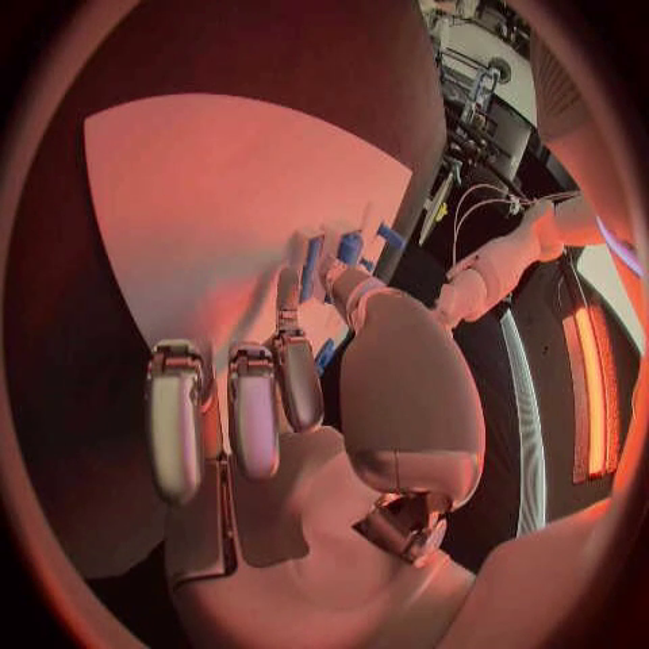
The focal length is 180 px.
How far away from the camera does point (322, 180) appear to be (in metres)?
0.120

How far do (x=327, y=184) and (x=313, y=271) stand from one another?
0.194ft

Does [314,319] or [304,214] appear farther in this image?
[314,319]

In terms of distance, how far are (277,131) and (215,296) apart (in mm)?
83

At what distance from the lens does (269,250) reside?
119 mm

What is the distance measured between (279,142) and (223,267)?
0.064 m

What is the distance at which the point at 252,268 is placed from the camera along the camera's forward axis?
11.3cm

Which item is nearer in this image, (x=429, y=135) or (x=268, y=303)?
(x=268, y=303)

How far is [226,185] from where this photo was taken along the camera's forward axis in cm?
7.1

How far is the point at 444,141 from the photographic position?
0.370 meters

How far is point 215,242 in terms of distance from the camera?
0.271ft

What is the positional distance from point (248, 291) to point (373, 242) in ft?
0.732

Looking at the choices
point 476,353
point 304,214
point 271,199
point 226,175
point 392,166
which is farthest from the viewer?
point 476,353

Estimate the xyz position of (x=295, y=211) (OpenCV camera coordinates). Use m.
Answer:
(-0.018, -0.062, 0.118)

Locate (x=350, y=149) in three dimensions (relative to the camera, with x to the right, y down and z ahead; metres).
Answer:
(0.024, -0.114, 0.123)

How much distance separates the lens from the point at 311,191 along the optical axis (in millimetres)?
119

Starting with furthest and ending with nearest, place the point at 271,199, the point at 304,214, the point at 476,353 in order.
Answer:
1. the point at 476,353
2. the point at 304,214
3. the point at 271,199

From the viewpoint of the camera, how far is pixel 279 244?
122 mm

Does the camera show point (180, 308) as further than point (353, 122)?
No

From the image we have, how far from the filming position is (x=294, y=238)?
13.1 cm

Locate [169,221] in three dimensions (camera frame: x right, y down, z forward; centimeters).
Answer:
(-6.5, -3.5, 5.7)

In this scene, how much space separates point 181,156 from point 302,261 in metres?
0.103

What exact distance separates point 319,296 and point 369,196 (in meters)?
0.113
